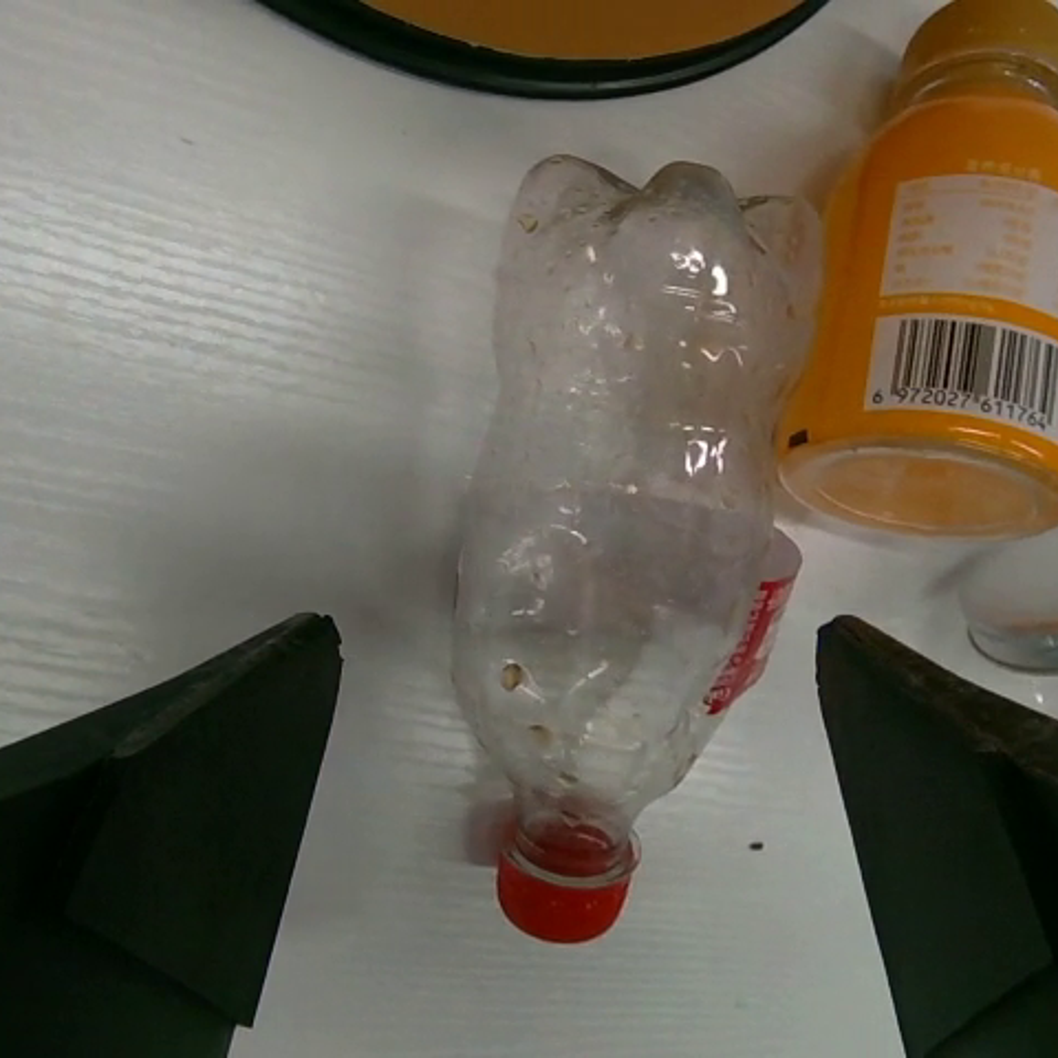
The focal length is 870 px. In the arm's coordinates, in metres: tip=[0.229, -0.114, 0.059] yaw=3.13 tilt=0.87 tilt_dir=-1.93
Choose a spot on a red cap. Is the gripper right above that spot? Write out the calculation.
Red cap: at (563, 900)
Going straight down, the gripper lands at: (567, 629)
Error right in the picture ~ 0.006 m
Error up in the picture ~ -0.063 m
Picture right, in the arm's axes = (cos(yaw), sin(yaw)) = (cos(3.13), sin(3.13)) = (-1.000, 0.012)
Picture up, in the arm's axes = (-sin(yaw), cos(yaw)) = (-0.012, -1.000)
Move = error right * picture right + error up * picture up = 0.006 * (-1.000, 0.012) + (-0.063) * (-0.012, -1.000) = (-0.005, 0.063) m
Goal = tip + move = (0.229, -0.114) + (-0.005, 0.063) = (0.224, -0.051) m
Length of the move = sqrt((-0.005)**2 + 0.063**2) = 0.063 m
Lined up (within 0.02 m)? 0.063 >= 0.02, so no
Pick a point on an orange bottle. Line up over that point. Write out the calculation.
Orange bottle: at (970, 289)
Going straight down, the gripper lands at: (567, 629)
Error right in the picture ~ 0.074 m
Error up in the picture ~ 0.062 m
Picture right, in the arm's axes = (cos(yaw), sin(yaw)) = (cos(3.13), sin(3.13)) = (-1.000, 0.012)
Picture up, in the arm's axes = (-sin(yaw), cos(yaw)) = (-0.012, -1.000)
Move = error right * picture right + error up * picture up = 0.074 * (-1.000, 0.012) + 0.062 * (-0.012, -1.000) = (-0.075, -0.061) m
Goal = tip + move = (0.229, -0.114) + (-0.075, -0.061) = (0.154, -0.175) m
Length of the move = sqrt((-0.075)**2 + (-0.061)**2) = 0.097 m
Lined up to begin with (within 0.02 m)? 0.097 >= 0.02, so no
